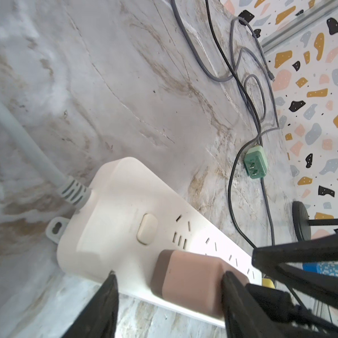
Which way should I jog the tool to line it up with the pink adapter located at x=191, y=281, left or right?
A) left
B) right
B) right
